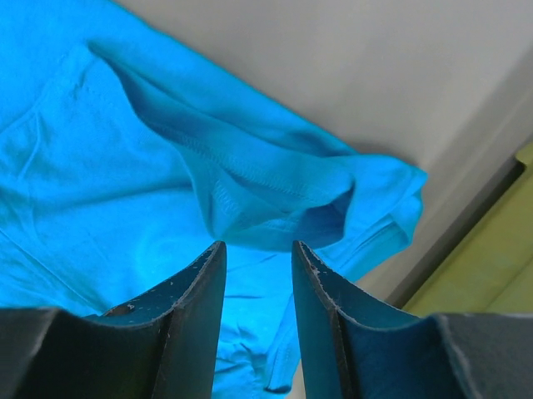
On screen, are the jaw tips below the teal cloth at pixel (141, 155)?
Yes.
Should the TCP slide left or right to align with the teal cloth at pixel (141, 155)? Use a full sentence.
With respect to the fingers, the teal cloth at pixel (141, 155) is located on the left.
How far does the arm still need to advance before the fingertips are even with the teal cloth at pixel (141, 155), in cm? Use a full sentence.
Ignoring sideways offset, the teal cloth at pixel (141, 155) is ahead of the fingertips along the approach axis by 3.2 centimetres.
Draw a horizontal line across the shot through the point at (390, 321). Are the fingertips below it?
No.
